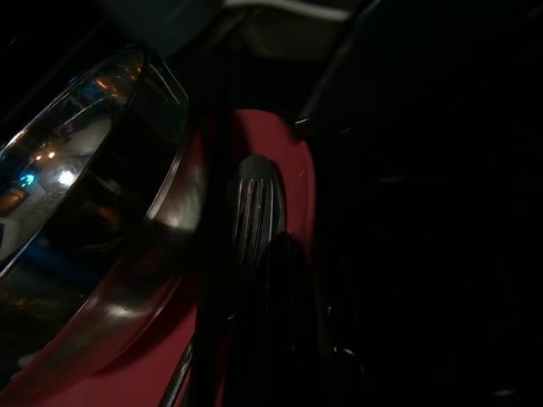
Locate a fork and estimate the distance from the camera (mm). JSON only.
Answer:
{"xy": [252, 212], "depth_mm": 123}

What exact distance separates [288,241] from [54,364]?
7.4cm

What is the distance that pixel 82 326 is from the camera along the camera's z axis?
0.096 meters

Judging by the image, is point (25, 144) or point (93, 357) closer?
point (93, 357)

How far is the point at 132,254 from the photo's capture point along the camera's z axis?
0.350ft

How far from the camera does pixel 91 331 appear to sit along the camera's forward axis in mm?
100

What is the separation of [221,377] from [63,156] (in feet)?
0.554

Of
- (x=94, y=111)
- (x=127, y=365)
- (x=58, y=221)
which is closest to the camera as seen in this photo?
(x=58, y=221)

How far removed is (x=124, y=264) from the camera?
4.09 inches

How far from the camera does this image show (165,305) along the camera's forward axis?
0.131 meters

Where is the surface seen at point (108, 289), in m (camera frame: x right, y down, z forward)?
(-0.049, 0.026, 0.100)

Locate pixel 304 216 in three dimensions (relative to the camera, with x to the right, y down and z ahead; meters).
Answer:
(0.009, 0.004, 0.107)

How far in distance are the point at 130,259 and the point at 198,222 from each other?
30mm

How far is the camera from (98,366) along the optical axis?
11.9cm

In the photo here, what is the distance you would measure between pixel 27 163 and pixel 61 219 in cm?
14.1

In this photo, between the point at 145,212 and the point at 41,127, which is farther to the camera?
the point at 41,127

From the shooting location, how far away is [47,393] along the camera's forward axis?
0.102 m

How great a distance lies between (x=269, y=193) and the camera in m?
0.126
